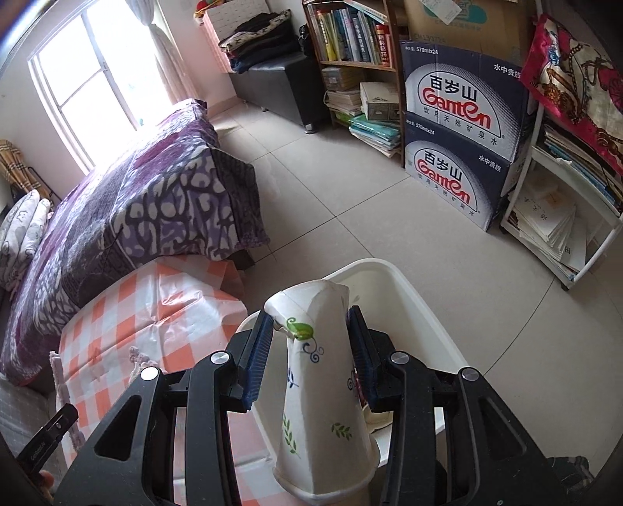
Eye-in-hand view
Give me the depth of the surface at (x=159, y=299). I need it in millimeters.
Answer:
350 mm.
Find the real distance, not the image one, between the surface at (x=154, y=83) and the surface at (x=398, y=187). I need it in millimeters.
Answer:
2370 mm.
Can you measure the surface at (x=247, y=234) to the point at (x=319, y=374)? I need it in millimeters.
Answer:
466 mm.
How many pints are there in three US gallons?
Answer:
24 pints
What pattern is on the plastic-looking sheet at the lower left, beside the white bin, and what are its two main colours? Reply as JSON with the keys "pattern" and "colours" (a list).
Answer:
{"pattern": "checkered", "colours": ["orange-red", "white"]}
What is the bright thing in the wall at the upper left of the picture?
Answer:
A window
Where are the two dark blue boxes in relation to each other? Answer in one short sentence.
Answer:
One dark blue box is stacked on top of the other.
